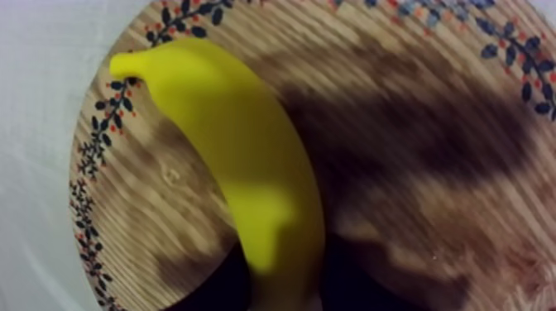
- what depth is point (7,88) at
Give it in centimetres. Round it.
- 21 centimetres
